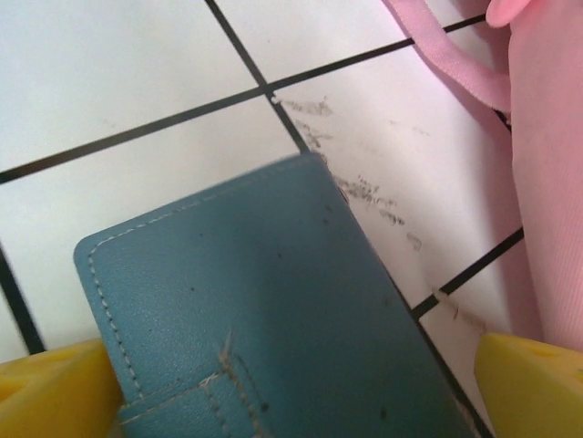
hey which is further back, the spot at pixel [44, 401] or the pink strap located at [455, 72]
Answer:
pink strap located at [455, 72]
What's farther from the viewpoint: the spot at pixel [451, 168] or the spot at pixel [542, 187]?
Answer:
spot at pixel [451, 168]
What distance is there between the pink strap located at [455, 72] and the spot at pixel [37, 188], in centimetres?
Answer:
16.9
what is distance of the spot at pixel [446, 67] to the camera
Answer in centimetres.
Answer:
16.2
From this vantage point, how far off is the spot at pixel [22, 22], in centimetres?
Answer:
12.2
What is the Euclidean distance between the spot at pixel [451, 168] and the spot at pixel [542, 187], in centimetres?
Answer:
4.1
